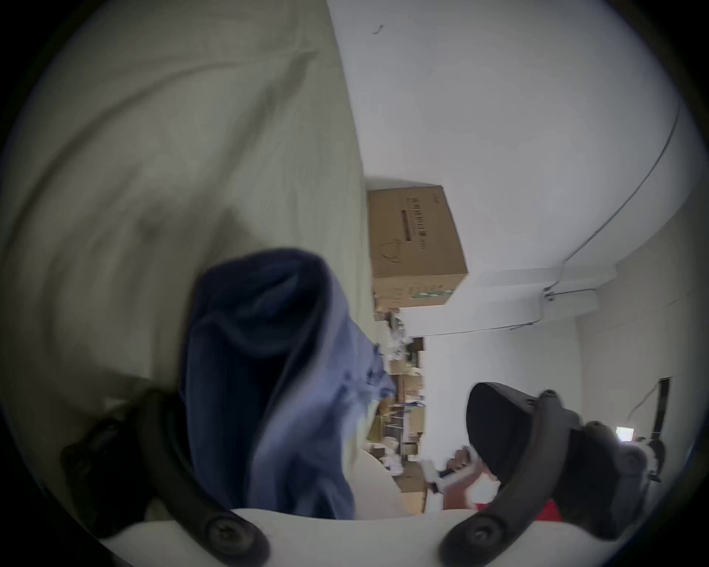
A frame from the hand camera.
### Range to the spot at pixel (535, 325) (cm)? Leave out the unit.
326.4

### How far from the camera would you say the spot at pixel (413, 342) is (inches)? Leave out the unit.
130.6

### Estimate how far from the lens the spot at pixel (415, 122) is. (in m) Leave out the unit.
0.775

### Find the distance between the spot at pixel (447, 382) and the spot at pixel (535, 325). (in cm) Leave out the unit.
230.8

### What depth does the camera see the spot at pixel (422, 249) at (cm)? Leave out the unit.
101.7

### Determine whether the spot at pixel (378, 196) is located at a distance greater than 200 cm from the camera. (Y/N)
N

